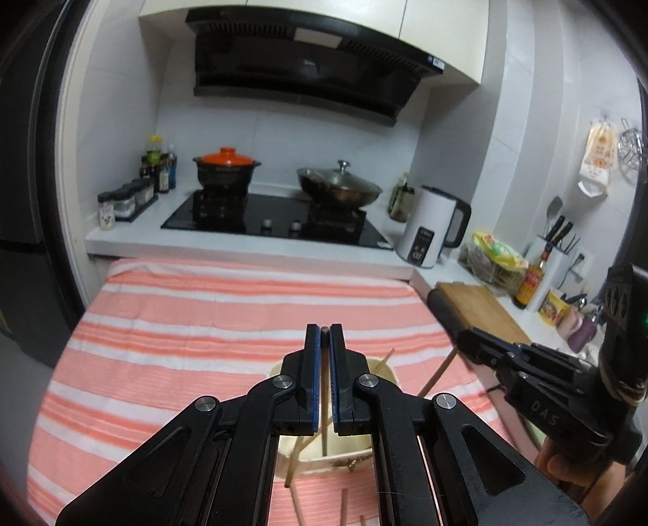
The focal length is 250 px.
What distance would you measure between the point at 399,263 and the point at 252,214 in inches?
20.53

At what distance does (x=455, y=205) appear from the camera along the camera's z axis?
2.213 ft

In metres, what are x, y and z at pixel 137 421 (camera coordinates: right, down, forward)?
(-0.273, 0.228, 0.243)

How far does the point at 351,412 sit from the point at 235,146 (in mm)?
1149

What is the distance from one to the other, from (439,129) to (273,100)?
75.4 centimetres

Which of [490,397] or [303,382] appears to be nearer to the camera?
[303,382]

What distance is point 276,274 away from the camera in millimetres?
633

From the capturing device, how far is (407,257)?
2.502 ft

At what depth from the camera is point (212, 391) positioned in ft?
1.099

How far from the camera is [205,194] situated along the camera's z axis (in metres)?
0.784

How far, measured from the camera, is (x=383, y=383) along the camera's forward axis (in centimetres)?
7.8

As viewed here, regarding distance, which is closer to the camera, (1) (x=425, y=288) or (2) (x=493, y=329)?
(2) (x=493, y=329)

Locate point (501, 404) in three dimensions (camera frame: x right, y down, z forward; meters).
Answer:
(0.366, 0.279, 0.354)

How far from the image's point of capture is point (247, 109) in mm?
895

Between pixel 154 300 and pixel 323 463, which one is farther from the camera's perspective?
pixel 154 300

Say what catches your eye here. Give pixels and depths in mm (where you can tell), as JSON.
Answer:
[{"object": "cream box", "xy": [385, 370]}, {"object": "chopstick", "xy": [324, 421]}, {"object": "striped cloth", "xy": [203, 324], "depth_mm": 451}]

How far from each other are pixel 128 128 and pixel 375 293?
1.029m

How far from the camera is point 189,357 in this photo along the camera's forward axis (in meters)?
0.377
